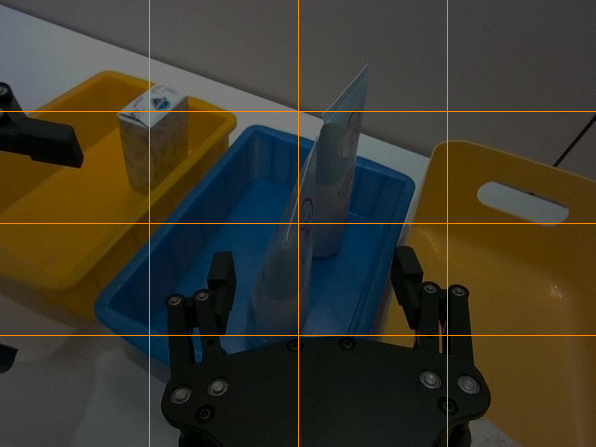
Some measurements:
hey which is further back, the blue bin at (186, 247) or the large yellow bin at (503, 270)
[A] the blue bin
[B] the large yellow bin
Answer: B
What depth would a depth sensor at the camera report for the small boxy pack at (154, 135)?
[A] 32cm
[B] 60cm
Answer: A
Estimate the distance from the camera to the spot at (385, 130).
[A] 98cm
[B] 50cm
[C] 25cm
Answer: B
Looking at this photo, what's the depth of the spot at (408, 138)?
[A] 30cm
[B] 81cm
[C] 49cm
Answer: C
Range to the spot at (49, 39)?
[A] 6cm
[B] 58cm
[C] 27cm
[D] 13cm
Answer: B
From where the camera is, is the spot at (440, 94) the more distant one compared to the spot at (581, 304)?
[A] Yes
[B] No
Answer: A
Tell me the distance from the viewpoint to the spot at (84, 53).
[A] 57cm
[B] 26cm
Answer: A
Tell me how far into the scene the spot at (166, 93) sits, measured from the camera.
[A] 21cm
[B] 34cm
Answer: B
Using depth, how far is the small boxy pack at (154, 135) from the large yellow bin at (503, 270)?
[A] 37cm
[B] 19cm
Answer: A
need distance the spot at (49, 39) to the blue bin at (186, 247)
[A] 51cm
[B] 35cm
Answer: A
